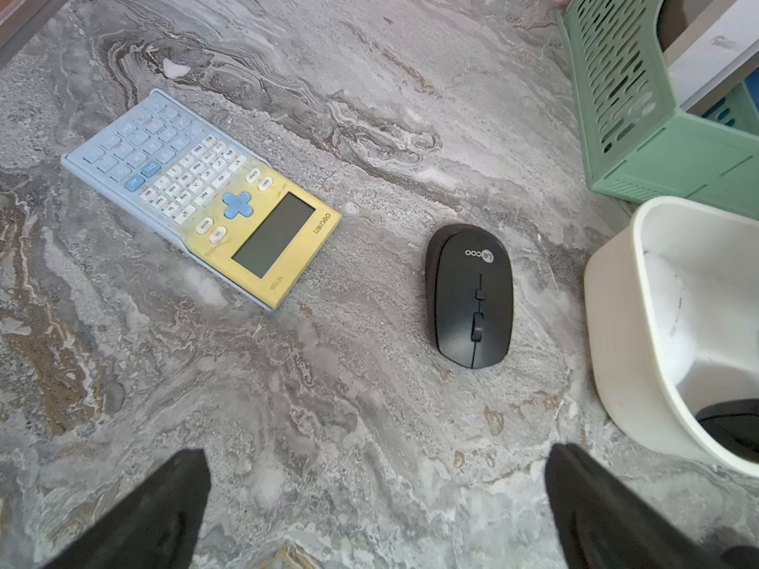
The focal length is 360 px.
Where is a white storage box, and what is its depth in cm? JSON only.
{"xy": [703, 281], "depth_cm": 31.1}
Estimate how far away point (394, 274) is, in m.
0.257
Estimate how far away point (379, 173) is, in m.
0.291
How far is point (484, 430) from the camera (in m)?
0.227
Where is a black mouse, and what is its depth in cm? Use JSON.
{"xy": [470, 296], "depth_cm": 23.2}
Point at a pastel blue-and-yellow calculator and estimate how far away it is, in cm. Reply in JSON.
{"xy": [162, 162], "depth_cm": 23.6}
